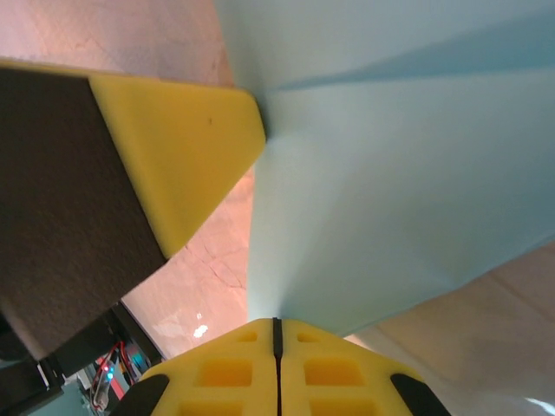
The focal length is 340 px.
Prompt: I need to know: is the spot at (x=485, y=315) over 4.4 cm from the camera?
A) No B) Yes
Response: B

Prompt: Looking at this photo, is the spot at (x=349, y=300) or the spot at (x=225, y=296) farther from where the picture was taken?
A) the spot at (x=349, y=300) B) the spot at (x=225, y=296)
Response: B

Prompt: What's the camera depth reading for the spot at (x=157, y=96)?
A) 4 cm B) 6 cm
Response: B

